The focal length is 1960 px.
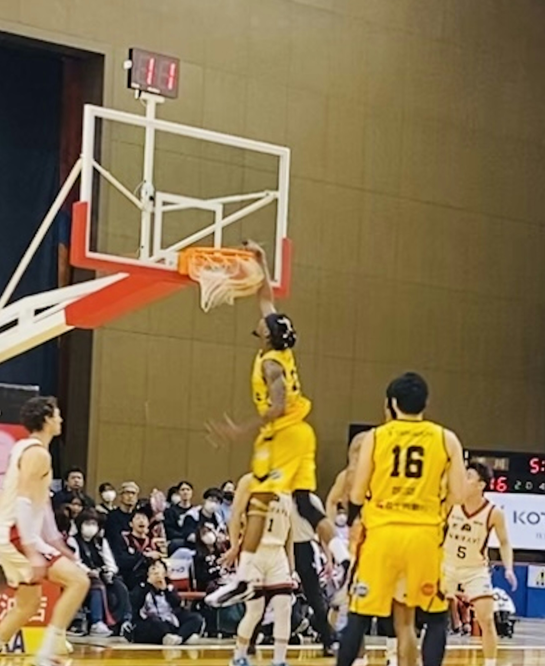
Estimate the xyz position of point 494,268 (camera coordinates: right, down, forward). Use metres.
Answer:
(3.34, -0.97, 29.43)

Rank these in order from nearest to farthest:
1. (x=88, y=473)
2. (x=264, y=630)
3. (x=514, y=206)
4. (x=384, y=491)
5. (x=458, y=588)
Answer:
(x=384, y=491)
(x=458, y=588)
(x=264, y=630)
(x=88, y=473)
(x=514, y=206)

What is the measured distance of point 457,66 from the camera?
1132 inches

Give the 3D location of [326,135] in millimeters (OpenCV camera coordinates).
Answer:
(740, -2733, 27093)

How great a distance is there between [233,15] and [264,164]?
2.01m

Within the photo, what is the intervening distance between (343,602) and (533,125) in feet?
54.2

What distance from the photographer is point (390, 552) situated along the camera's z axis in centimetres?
1016

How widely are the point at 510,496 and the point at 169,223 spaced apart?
22.9 feet

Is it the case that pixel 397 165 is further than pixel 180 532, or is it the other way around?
pixel 397 165

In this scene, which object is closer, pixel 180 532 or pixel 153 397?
pixel 180 532

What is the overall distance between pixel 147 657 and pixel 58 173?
10813 mm

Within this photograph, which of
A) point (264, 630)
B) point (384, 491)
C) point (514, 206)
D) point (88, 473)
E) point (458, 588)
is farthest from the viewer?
point (514, 206)

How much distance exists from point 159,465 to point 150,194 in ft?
24.4

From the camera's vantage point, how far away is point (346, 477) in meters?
12.3

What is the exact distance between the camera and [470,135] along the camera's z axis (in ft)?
95.1

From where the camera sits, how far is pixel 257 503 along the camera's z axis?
42.1 ft

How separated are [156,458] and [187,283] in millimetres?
8262

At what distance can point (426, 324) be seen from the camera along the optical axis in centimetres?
2854

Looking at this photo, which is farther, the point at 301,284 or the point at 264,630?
the point at 301,284

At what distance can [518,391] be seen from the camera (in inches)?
1170

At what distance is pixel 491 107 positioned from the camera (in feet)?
95.9

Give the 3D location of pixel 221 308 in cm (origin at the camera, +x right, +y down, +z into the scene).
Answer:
(-68, -32, 2604)

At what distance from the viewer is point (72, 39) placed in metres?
24.3
